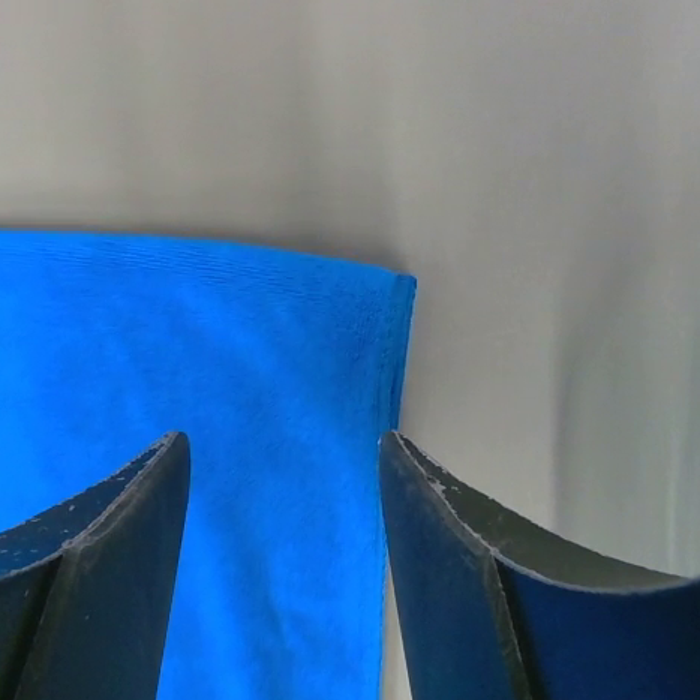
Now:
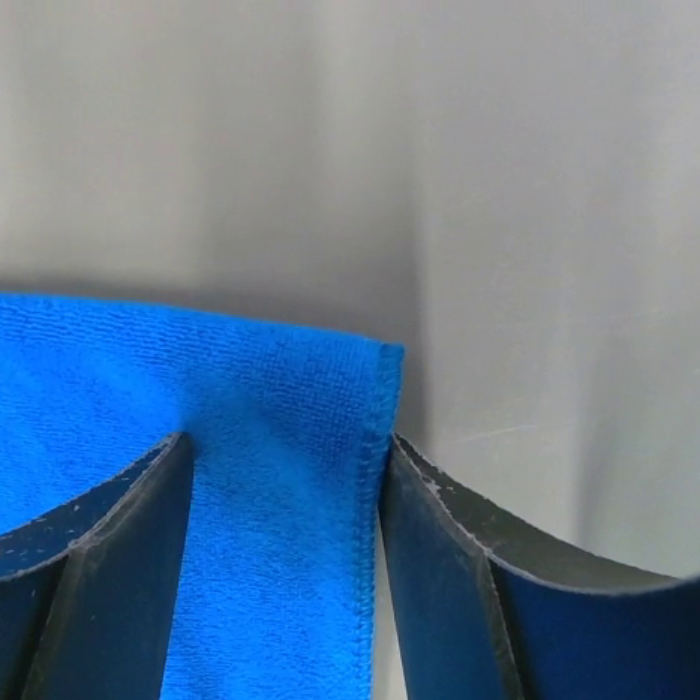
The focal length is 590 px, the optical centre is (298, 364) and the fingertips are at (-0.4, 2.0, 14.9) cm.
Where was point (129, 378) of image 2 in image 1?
[200, 297]
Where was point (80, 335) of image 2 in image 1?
[161, 265]
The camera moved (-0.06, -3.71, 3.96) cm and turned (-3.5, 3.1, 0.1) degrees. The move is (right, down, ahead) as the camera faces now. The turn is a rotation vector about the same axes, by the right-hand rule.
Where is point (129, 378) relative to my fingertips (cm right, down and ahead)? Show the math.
Same point in image 1: (200, 297)
Lens distortion: small
Corrected for the turn = (200, 297) rotated by (3.5, -3.1, -0.1) degrees = (166, 259)
Parallax in y = 259 − 378 = -119 px
Pixels from centre = 259 − 364 = -105 px
Depth = (focal length × move down − pixels from centre × move ahead) ÷ parallax = (590 × (-3.71) − (-105) × 3.96) ÷ (-119) = (-2188.9 − (-415.8)) ÷ (-119) = -1773.1 ÷ (-119) = 14.9 cm
Right of the camera = (x − centre x) × depth ÷ focal length = (129 − 298) × 14.9 ÷ 590 = -4.3 cm
Down from the camera = (y − centre y) × depth ÷ focal length = (378 − 364) × 14.9 ÷ 590 = 0.4 cm
From the fingertips = (right, down, depth) − fingertips = (-4.3, 0.4, 14.9) − (-0.4, 2.0, 14.9) = (-3.9, -1.6, 0.0) cm
Between the fingers? maybe
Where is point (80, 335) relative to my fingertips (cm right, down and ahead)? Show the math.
Same point in image 1: (161, 265)
Lens distortion: small
Corrected for the turn = (161, 265) rotated by (3.5, -3.1, -0.1) degrees = (125, 226)
Parallax in y = 226 − 335 = -109 px
Pixels from centre = 226 − 364 = -138 px
Depth = (focal length × move down − pixels from centre × move ahead) ÷ parallax = (590 × (-3.71) − (-138) × 3.96) ÷ (-109) = (-2188.9 − (-546.48)) ÷ (-109) = -1642.42 ÷ (-109) = 15.1 cm
Right of the camera = (x − centre x) × depth ÷ focal length = (80 − 298) × 15.1 ÷ 590 = -5.6 cm
Down from the camera = (y − centre y) × depth ÷ focal length = (335 − 364) × 15.1 ÷ 590 = -0.7 cm
From the fingertips = (right, down, depth) − fingertips = (-5.6, -0.7, 15.1) − (-0.4, 2.0, 14.9) = (-5.2, -2.7, 0.2) cm
Between the fingers? no
